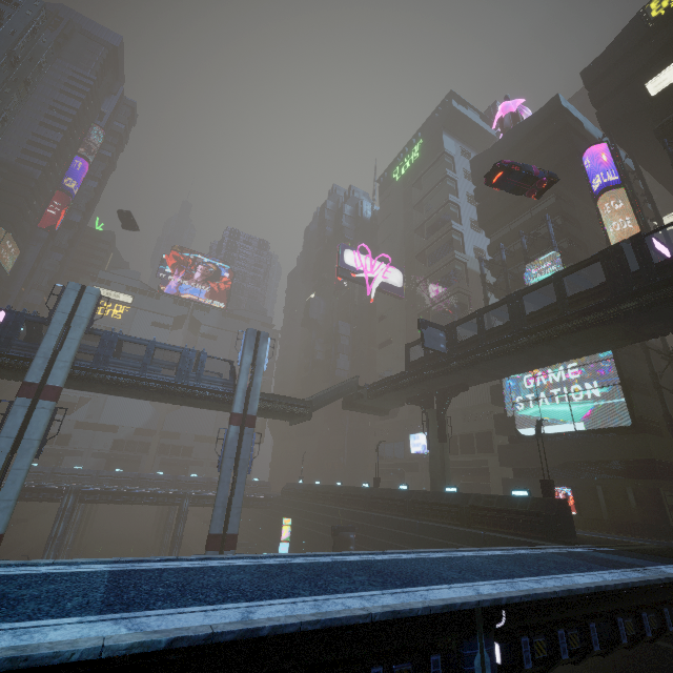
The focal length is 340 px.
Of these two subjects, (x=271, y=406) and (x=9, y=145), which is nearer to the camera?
(x=271, y=406)

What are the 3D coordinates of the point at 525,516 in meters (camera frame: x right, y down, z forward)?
(10.96, 10.47, 19.53)

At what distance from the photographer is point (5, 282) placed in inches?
2835

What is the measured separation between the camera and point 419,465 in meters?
47.8

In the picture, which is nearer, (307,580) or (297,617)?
(297,617)

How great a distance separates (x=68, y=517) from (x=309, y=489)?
29.4 meters

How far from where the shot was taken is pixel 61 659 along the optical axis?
12.2 feet

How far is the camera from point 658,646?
43.7 feet

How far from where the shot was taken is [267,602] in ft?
18.8

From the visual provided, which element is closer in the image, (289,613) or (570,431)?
(289,613)

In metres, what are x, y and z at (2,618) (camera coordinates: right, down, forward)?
(-4.42, 3.74, 4.45)

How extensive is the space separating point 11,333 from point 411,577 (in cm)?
3051

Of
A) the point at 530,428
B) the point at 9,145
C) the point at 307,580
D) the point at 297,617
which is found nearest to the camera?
the point at 297,617

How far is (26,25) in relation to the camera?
55.1m

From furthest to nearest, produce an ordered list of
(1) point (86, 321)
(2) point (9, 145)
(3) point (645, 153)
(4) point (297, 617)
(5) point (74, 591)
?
1. (2) point (9, 145)
2. (3) point (645, 153)
3. (1) point (86, 321)
4. (5) point (74, 591)
5. (4) point (297, 617)

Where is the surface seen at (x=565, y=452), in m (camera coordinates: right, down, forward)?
(18.86, 9.58, 27.75)

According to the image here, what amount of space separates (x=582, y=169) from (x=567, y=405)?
23.1 meters

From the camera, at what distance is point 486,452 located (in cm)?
3931

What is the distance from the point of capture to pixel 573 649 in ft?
27.7

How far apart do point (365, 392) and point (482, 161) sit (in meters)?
35.1

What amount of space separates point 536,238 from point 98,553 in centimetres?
9151

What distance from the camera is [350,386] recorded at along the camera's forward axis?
37.3m

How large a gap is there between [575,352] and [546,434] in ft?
32.4
